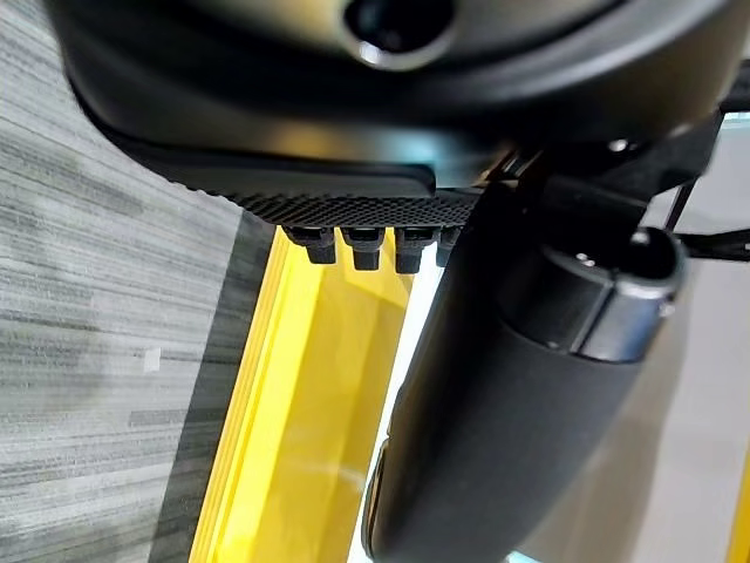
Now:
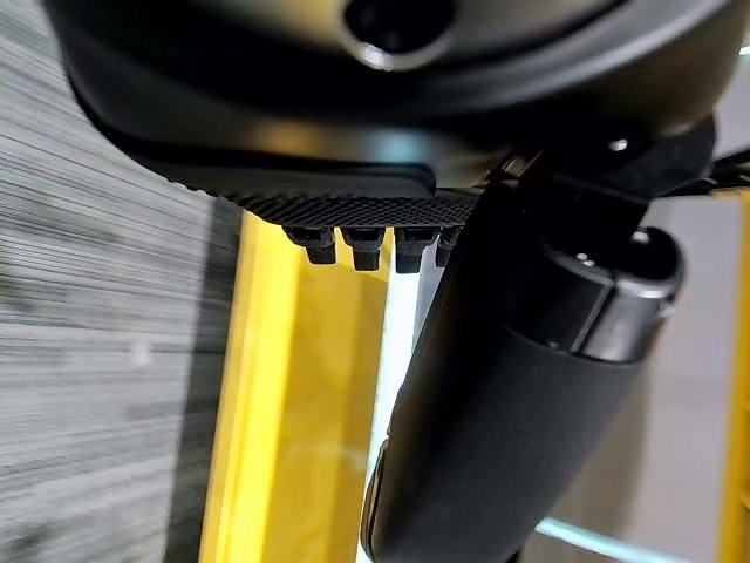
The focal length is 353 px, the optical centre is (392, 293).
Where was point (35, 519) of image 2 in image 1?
[27, 517]
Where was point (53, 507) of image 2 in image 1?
[46, 507]
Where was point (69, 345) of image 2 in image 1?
[84, 347]
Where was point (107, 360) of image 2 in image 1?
[119, 365]
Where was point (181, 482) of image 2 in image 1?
[175, 491]
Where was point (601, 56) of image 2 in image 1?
on the gripper
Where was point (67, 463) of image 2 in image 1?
[65, 465]
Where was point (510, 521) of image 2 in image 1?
on the gripper
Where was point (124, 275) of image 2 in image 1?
[148, 281]
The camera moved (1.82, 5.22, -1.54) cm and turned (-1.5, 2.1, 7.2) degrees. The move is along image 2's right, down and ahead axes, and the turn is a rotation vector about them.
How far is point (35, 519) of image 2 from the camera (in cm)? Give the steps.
In image 1: (27, 517)
Lens distortion: too large to triangulate
Depth ≈ 53.7 cm
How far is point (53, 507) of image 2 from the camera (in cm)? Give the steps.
In image 1: (46, 507)
Lens distortion: too large to triangulate
Depth ≈ 55.7 cm
